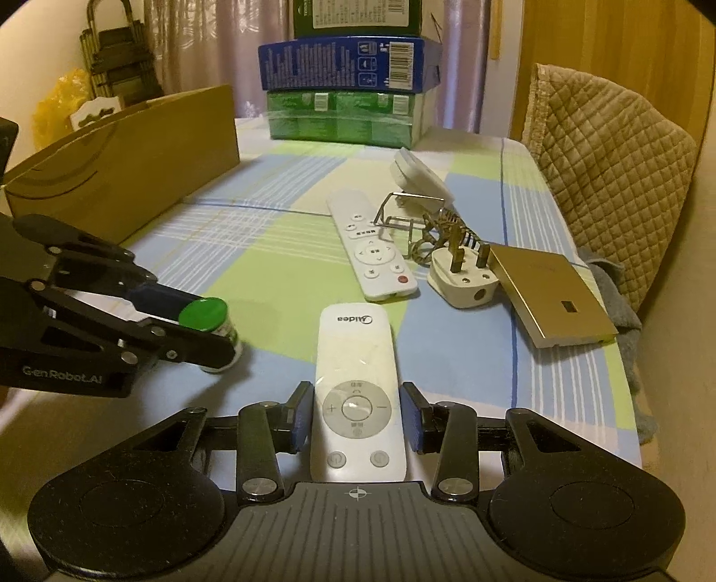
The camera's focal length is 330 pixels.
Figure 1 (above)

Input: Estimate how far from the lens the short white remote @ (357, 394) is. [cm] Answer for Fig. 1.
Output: 14.0 cm
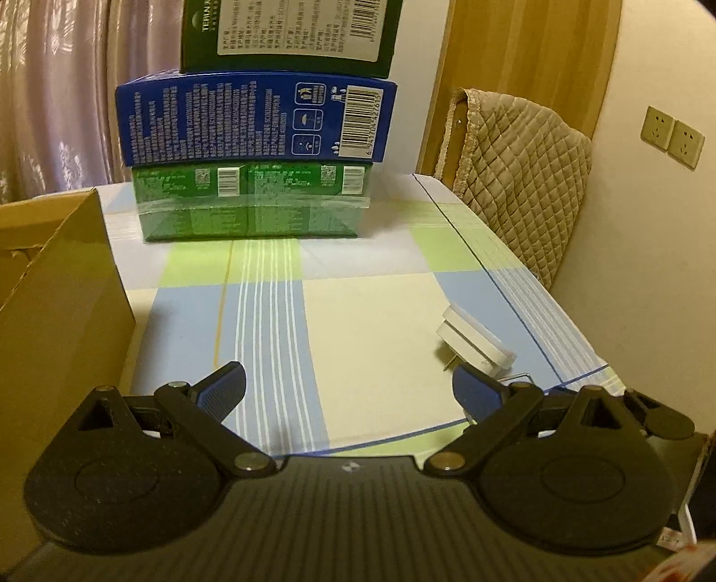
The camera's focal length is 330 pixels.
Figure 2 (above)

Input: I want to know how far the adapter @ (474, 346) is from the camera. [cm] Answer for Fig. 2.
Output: 23.0 cm
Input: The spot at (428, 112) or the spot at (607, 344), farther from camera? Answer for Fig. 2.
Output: the spot at (607, 344)
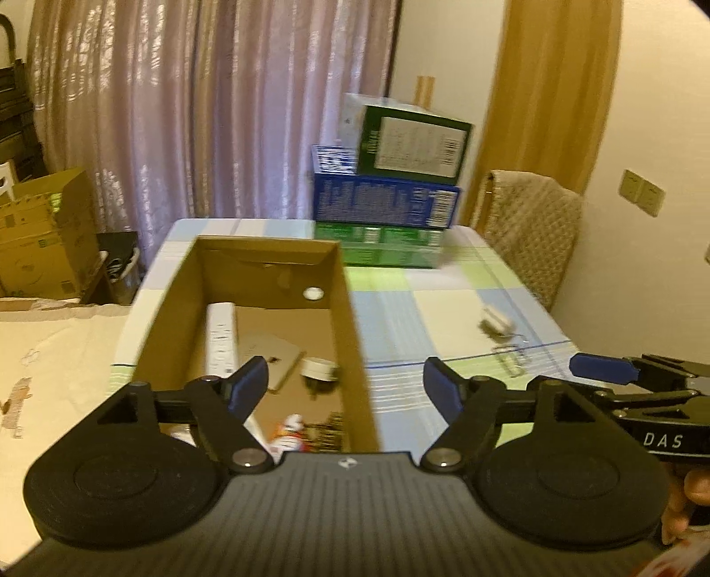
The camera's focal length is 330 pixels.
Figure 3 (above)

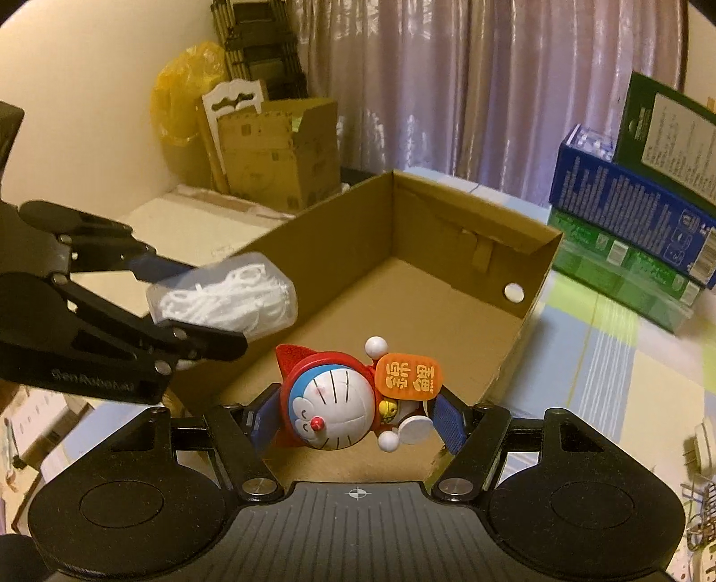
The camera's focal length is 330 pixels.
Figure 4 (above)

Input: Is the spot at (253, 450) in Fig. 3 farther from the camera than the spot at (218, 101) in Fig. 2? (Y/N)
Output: N
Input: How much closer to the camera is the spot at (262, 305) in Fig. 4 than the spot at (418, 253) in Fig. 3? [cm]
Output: 48.2 cm
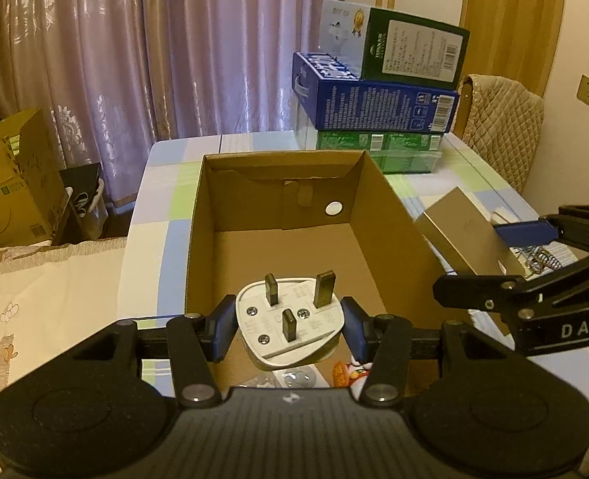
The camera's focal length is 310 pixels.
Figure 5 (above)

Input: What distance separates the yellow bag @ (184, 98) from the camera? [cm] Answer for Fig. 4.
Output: 103.2 cm
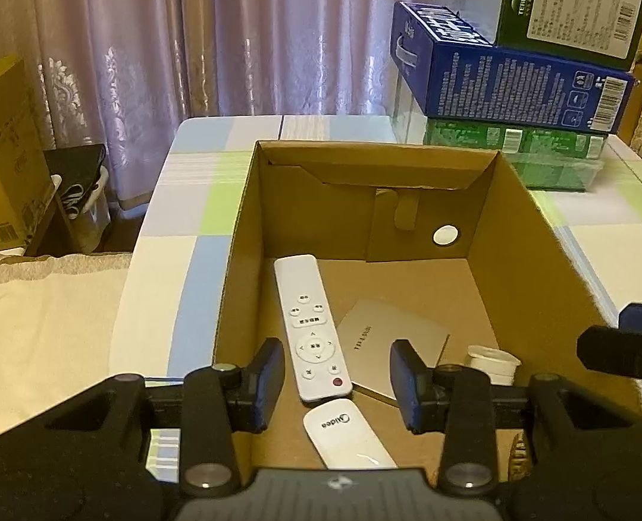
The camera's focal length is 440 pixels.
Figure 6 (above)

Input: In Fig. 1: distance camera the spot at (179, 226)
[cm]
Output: 32.4 cm
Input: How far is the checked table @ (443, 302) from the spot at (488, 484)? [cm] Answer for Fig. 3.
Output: 57.8 cm
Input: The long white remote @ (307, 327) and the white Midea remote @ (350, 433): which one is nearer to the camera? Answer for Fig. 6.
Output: the white Midea remote
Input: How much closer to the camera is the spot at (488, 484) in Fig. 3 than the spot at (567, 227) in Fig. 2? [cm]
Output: 64.6 cm
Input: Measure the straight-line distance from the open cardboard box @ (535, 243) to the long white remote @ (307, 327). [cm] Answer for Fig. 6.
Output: 18.8 cm
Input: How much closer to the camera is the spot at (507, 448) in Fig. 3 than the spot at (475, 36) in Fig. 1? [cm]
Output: 92.5 cm
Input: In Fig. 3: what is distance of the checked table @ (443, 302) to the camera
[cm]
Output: 60.6 cm
